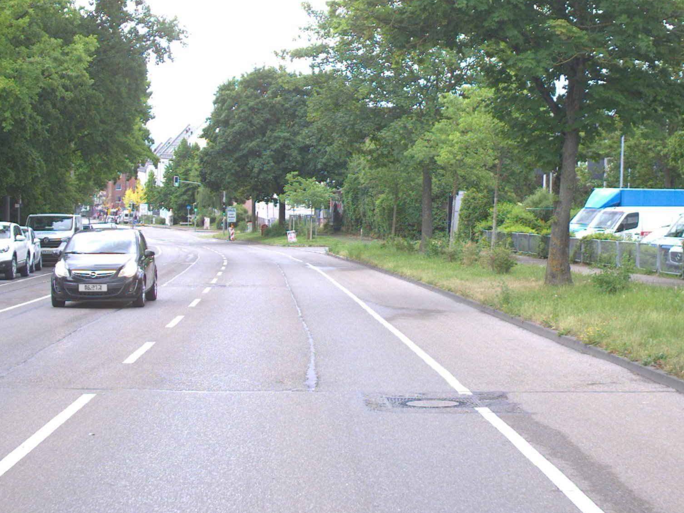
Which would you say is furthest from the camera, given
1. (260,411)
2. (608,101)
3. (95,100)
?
(95,100)

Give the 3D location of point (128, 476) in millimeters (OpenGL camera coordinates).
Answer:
(-1298, -1328, -9484)

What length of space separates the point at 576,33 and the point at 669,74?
9.20 feet

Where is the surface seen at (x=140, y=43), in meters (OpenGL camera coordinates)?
(-8.90, 9.34, -68.69)

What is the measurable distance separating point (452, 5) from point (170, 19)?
43349 millimetres

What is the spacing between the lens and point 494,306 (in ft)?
91.4

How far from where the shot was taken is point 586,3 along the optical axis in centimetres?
2862

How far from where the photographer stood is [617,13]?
92.5ft

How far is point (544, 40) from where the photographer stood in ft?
96.0

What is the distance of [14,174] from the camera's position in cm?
5957

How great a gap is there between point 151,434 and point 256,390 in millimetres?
3168

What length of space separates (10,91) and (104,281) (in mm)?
21318

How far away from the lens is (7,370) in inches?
631

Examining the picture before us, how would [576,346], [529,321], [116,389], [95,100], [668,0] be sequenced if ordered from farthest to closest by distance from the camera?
[95,100], [668,0], [529,321], [576,346], [116,389]

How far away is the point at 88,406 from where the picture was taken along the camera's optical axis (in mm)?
13047

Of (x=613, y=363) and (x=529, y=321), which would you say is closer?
(x=613, y=363)

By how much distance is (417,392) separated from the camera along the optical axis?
47.8 feet

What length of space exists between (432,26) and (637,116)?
4.32m

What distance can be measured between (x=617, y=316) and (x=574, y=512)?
1249 centimetres

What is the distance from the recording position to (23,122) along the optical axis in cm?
4909

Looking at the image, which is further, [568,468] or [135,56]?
[135,56]

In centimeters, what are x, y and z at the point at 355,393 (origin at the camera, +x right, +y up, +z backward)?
(12, -125, -1430)

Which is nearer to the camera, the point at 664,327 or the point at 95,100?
the point at 664,327
